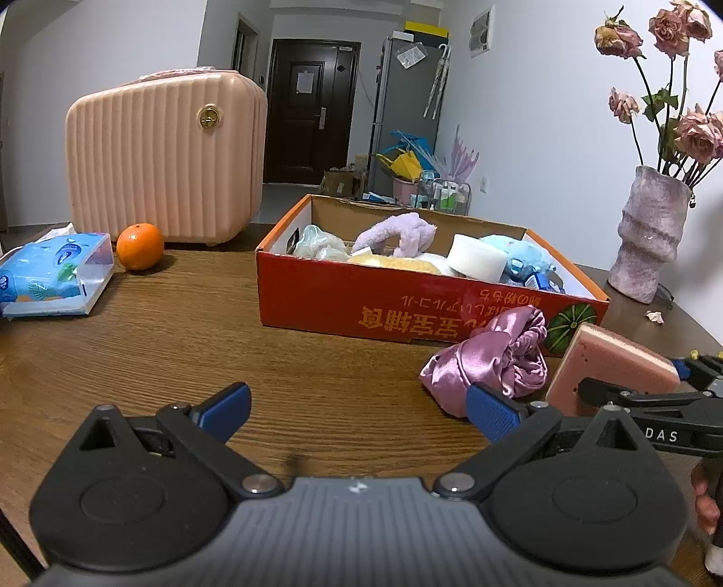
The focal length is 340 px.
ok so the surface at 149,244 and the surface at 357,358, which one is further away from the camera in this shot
The surface at 149,244
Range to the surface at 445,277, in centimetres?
About 25.7 centimeters
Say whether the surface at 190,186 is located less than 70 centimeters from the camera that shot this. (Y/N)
Y
